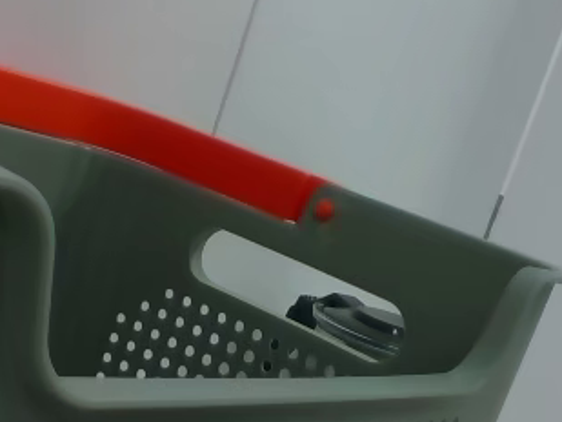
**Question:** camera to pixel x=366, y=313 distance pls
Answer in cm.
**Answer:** 62.9 centimetres

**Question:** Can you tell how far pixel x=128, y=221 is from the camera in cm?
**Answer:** 51.2 centimetres

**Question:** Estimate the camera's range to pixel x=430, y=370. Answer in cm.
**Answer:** 43.3 centimetres

